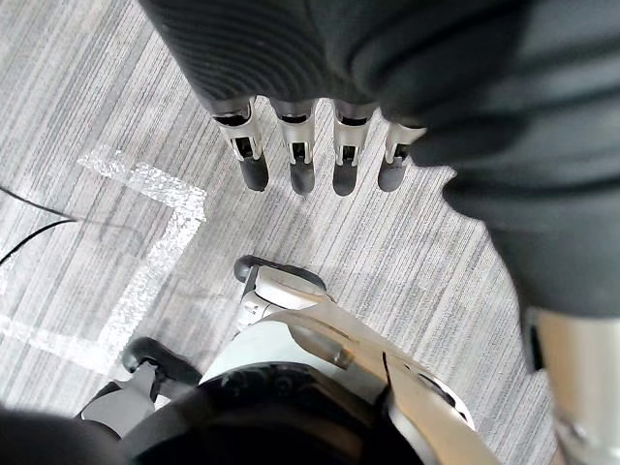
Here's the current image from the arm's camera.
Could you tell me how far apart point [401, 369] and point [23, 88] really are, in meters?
0.80 m
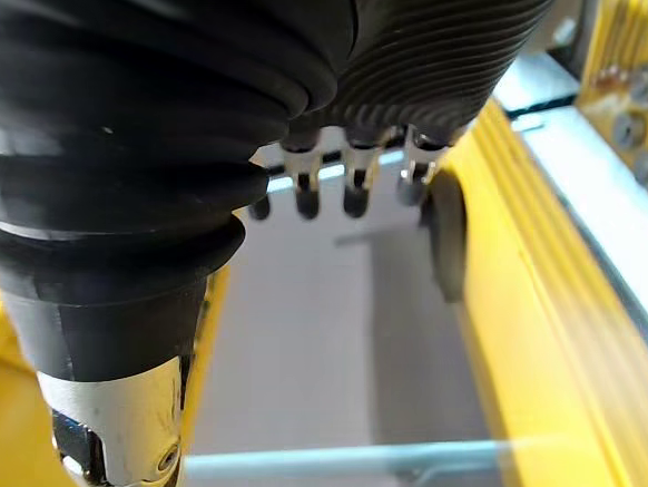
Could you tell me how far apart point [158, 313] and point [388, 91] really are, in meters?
0.07 m
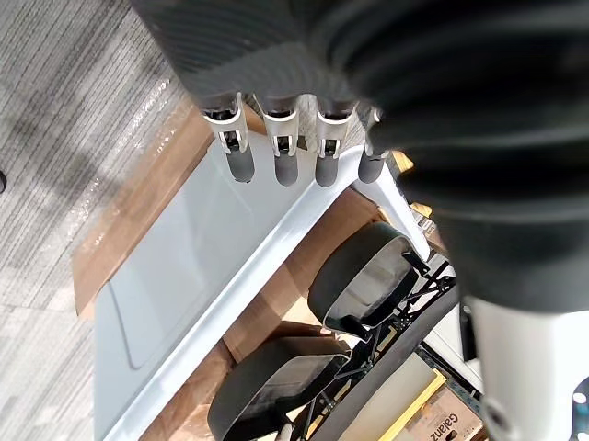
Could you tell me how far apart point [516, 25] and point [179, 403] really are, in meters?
0.39 m
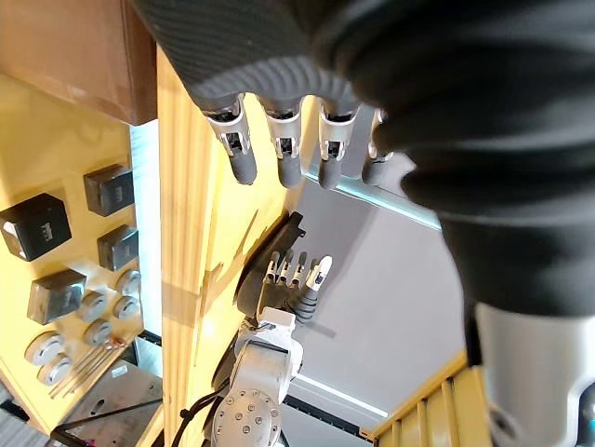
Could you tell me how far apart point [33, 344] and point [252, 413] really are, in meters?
0.78 m
